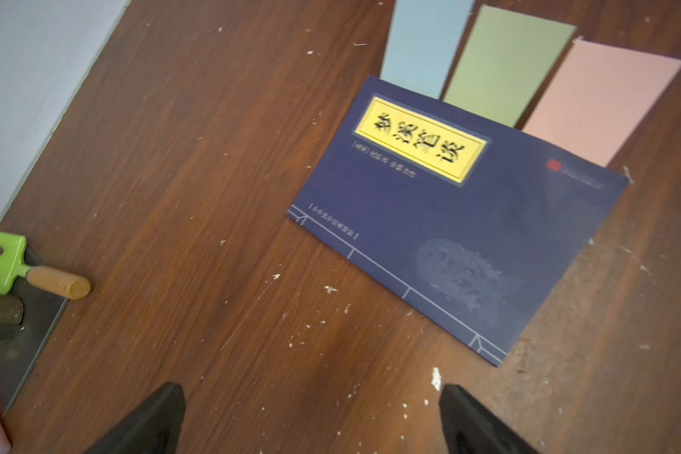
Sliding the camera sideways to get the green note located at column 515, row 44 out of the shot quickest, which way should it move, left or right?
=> left
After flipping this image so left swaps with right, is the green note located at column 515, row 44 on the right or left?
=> left
